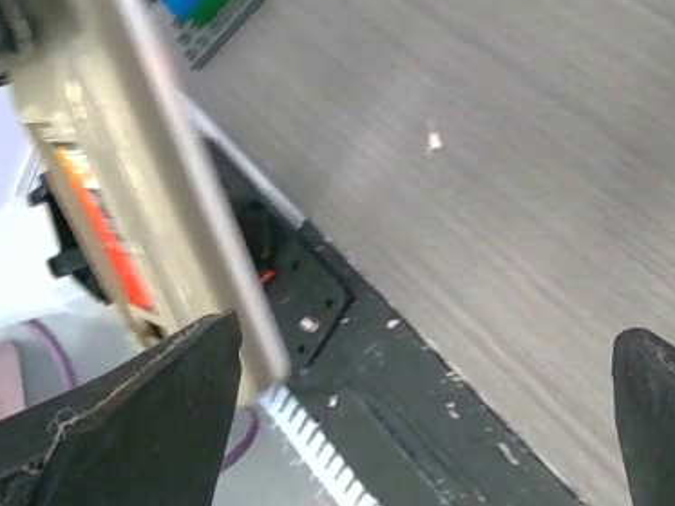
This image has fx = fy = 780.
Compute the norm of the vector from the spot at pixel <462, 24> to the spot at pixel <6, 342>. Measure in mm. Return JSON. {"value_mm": 565}
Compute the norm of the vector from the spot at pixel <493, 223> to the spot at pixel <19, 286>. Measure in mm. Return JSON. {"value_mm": 264}
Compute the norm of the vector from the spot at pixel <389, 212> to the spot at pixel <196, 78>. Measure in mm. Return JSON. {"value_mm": 228}
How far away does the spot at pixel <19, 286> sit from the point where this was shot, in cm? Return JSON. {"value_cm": 45.2}
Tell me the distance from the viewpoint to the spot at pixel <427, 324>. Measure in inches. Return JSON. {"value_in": 18.6}
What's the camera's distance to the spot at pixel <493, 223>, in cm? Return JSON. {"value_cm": 44.3}
